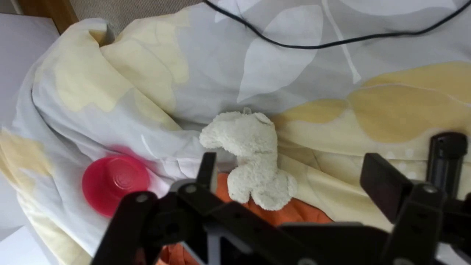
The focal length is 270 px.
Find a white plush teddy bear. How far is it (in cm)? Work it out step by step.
Pixel: (239, 131)
Opposite edges: (226, 112), (278, 209)
Span in the image = √((278 − 226)² + (209 − 112)²) = 110 px
True span ≈ 17.5 cm
Depth = focal length × true span ÷ span in the image = 270 × 17.5 ÷ 110 = 43.0 cm
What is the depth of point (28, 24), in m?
1.097
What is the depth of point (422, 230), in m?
0.084
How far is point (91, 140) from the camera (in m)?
0.503
